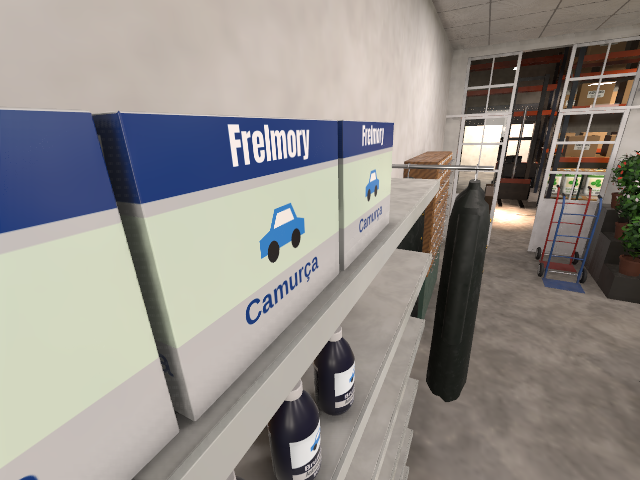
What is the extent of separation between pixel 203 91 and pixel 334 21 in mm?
806

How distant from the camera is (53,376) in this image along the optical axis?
131 mm

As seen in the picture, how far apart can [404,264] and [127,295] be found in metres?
1.085

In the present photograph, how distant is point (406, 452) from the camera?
1.485 m

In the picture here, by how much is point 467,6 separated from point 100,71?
3614 mm

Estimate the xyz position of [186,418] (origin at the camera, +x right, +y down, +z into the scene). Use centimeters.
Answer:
(-9.5, 12.7, 20.8)

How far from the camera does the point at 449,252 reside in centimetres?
139.8

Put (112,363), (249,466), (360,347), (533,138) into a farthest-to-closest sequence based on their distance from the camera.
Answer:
(533,138) > (360,347) > (249,466) > (112,363)

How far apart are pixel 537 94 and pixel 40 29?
1192.5 cm

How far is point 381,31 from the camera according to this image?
1680 mm

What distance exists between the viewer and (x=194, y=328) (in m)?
0.193

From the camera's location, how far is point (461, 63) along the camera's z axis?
4.526 meters

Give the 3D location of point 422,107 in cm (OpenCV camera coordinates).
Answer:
(105.0, -135.8, 300.8)

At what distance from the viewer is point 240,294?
0.229 meters

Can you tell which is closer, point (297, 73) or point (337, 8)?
point (297, 73)

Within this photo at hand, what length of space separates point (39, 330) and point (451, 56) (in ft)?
18.191

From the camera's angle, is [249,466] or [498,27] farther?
[498,27]

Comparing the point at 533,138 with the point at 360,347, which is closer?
the point at 360,347

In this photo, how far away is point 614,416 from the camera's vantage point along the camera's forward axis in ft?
6.917

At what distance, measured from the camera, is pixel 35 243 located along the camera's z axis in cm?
11.9

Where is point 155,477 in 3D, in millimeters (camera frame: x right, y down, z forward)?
(-97, 140, 173)

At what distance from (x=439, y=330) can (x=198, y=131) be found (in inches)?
63.58

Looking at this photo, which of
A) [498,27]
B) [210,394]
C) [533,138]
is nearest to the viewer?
[210,394]
